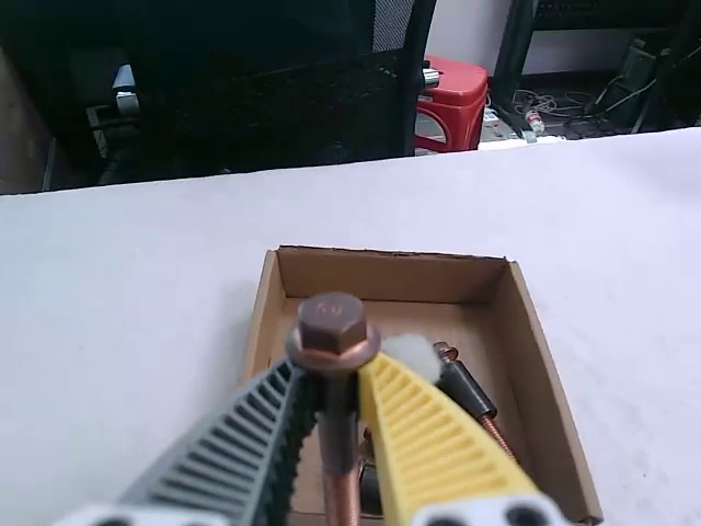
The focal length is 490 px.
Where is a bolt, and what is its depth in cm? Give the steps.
Pixel: (331, 330)
Edge pixels: (298, 323), (366, 323)
Span in the image = 366 − 298 = 68 px
True span ≈ 1.6 cm
Depth = focal length × true span / span in the image = 490 × 1.6 / 68 = 11.5 cm
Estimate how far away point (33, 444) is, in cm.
28.1
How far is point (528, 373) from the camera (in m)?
0.288
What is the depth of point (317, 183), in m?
0.479
